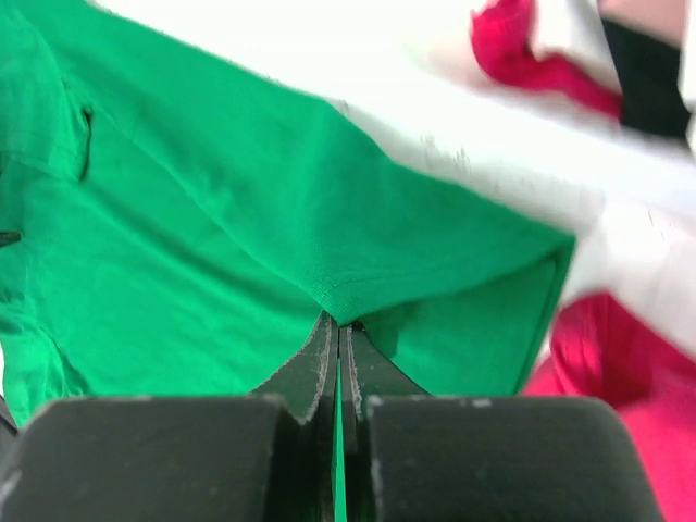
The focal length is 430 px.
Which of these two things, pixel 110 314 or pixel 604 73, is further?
pixel 110 314

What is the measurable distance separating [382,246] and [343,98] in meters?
0.099

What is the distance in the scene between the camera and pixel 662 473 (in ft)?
0.520

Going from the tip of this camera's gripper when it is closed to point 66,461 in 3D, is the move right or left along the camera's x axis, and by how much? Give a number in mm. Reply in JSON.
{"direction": "left", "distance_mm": 19}

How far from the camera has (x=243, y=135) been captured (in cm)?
29.7

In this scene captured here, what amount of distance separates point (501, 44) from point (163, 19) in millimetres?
284

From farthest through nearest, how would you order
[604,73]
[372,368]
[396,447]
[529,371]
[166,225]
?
[166,225] > [529,371] > [604,73] > [372,368] > [396,447]

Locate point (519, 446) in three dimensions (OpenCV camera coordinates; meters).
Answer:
(0.013, 0.014, 0.032)

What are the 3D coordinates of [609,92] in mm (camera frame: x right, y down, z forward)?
(99, -64, 158)

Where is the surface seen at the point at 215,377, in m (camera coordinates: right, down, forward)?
(-0.106, 0.094, 0.345)

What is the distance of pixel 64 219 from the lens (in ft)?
1.388

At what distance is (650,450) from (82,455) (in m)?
0.196

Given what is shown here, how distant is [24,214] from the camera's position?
45.9cm

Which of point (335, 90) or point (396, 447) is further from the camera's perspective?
point (335, 90)

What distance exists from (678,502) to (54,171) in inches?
20.40

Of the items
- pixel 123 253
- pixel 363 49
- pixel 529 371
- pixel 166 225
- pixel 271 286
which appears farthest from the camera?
pixel 123 253

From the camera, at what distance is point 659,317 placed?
19.5 cm

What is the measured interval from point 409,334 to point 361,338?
14.7 cm

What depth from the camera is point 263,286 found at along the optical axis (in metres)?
0.307

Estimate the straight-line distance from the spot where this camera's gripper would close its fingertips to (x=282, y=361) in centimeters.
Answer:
17.4

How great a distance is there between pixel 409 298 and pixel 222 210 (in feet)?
0.505

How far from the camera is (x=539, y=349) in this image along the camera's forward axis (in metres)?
0.217

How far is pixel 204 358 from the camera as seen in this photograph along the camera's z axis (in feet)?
1.142

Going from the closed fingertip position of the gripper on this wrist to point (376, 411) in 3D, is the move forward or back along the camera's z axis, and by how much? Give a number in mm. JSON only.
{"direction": "back", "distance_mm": 113}

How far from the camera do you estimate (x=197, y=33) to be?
1.025 ft

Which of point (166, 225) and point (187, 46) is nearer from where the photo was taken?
point (187, 46)

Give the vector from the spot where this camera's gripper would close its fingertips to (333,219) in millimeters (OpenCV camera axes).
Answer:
(-5, -45, 94)
